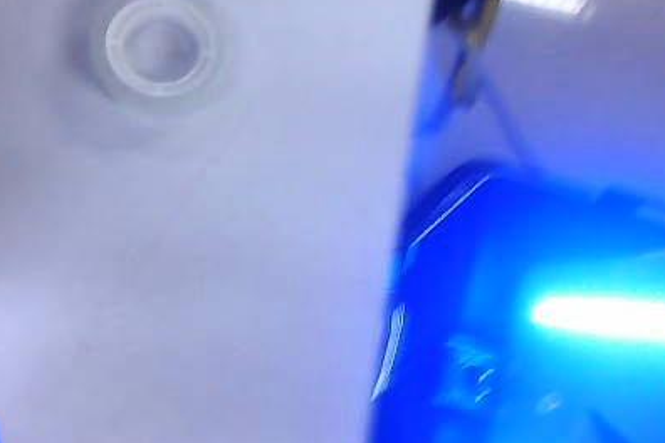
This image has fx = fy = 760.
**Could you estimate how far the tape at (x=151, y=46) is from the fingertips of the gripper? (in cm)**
approx. 20.6 centimeters

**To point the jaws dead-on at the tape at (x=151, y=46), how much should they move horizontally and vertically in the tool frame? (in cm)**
6.7 centimeters left, then 3.4 centimeters down

